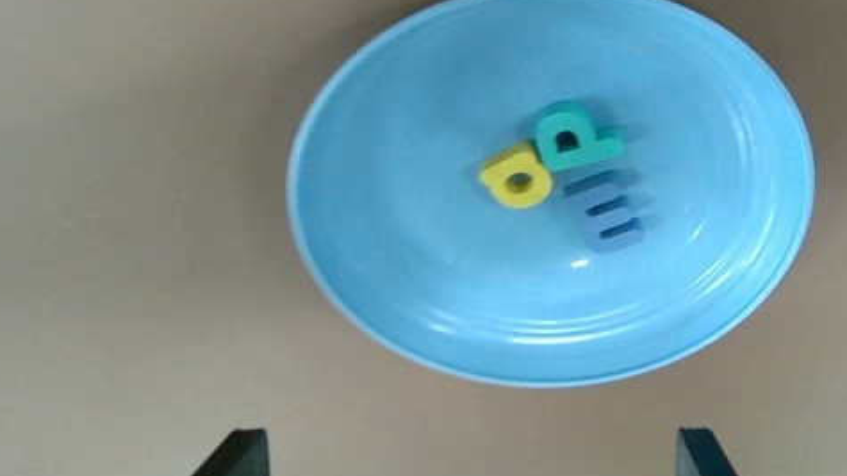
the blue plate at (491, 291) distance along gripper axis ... 14.3 centimetres
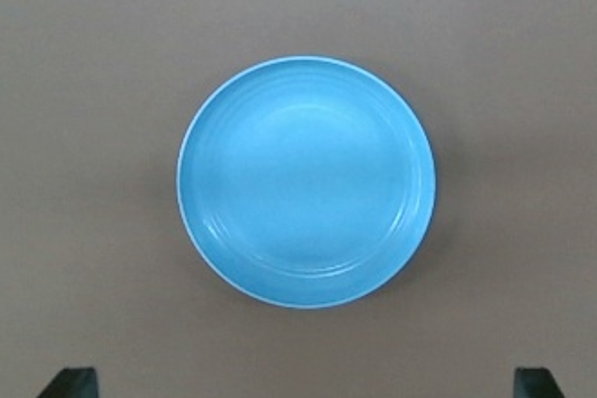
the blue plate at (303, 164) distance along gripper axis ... 38.8 centimetres
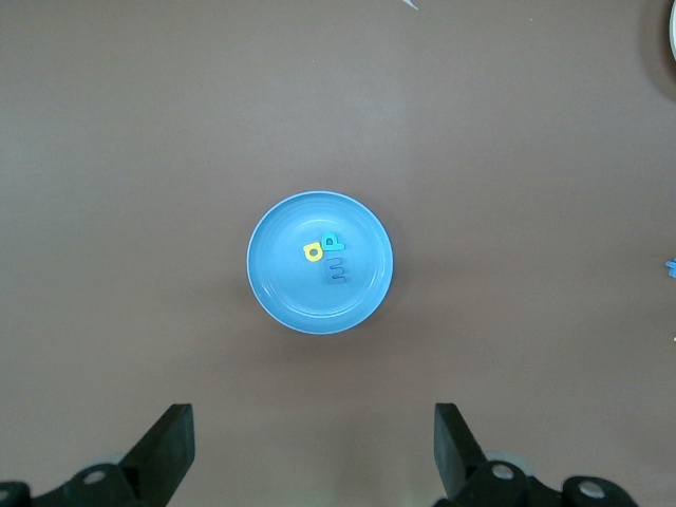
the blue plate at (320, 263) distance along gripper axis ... 40.8 centimetres
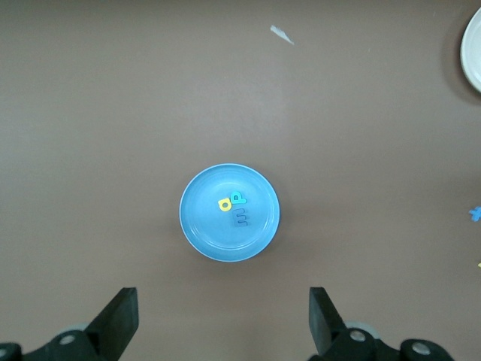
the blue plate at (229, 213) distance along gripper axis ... 42.4 centimetres
